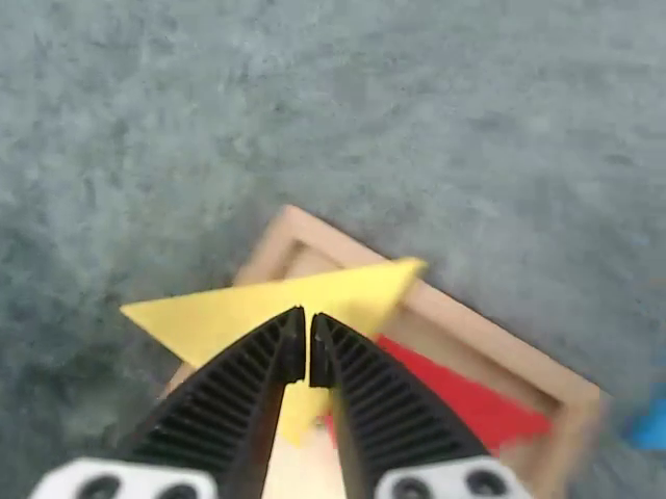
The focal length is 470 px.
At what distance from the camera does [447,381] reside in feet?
0.517

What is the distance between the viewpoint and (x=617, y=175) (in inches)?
7.07

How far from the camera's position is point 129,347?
0.547 feet

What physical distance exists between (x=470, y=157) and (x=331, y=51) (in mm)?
70

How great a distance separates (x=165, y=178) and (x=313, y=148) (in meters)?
0.057

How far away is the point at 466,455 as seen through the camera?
0.258 feet

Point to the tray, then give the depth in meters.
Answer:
(489,344), 0.158 meters

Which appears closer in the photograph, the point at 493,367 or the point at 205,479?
the point at 205,479

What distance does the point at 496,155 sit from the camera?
0.594ft

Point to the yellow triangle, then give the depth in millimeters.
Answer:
[238, 310], 161 millimeters

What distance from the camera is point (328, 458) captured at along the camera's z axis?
152 millimetres

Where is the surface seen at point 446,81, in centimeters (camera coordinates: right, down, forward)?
(4.7, -6.4, 18.7)

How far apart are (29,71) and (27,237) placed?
0.069 m

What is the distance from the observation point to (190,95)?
0.611 ft

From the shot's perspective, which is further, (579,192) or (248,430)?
(579,192)

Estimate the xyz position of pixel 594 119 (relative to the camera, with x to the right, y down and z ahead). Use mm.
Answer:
(103, -48, 184)

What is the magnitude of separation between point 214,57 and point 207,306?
100mm

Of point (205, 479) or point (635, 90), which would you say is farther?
point (635, 90)

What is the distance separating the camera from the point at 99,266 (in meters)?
0.173
